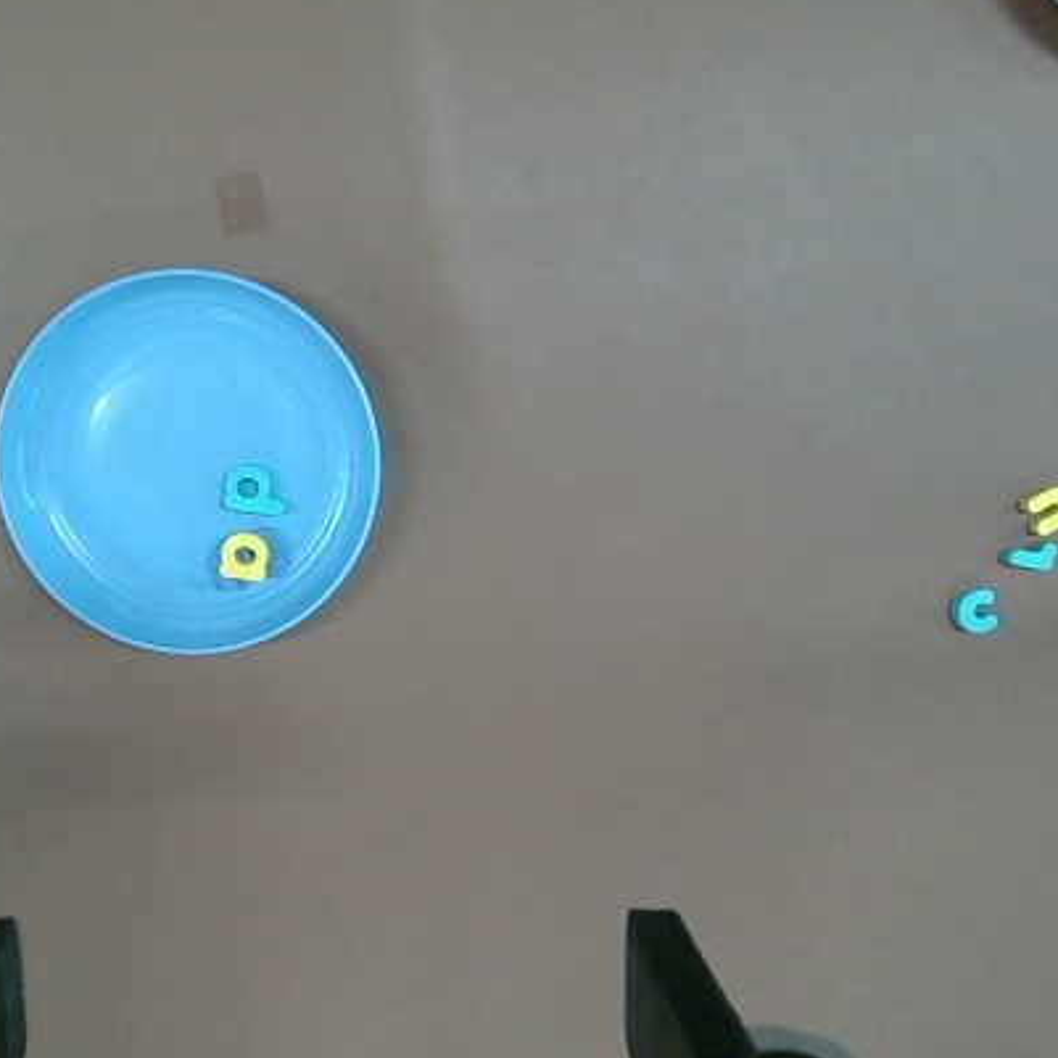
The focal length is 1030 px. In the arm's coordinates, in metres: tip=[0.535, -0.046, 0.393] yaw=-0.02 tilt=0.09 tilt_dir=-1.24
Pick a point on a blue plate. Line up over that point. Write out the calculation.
Blue plate: pixel (125, 431)
Going straight down, the gripper lands at: (352, 544)
Error right in the picture: about -0.117 m
Error up in the picture: about 0.062 m
Picture right, in the arm's axes = (cos(yaw), sin(yaw)) = (cos(-0.02), sin(-0.02)) = (1.000, -0.020)
Picture up, in the arm's axes = (-sin(yaw), cos(yaw)) = (0.020, 1.000)
Move = error right * picture right + error up * picture up = -0.117 * (1.000, -0.020) + 0.062 * (0.020, 1.000) = (-0.116, 0.064) m
New position = tip + move = (0.535, -0.046) + (-0.116, 0.064) = (0.419, 0.018) m
Length of the move = sqrt((-0.116)^2 + 0.064^2) = 0.132 m
Lined up before the move (within 0.02 m)? 0.132 >= 0.02, so no
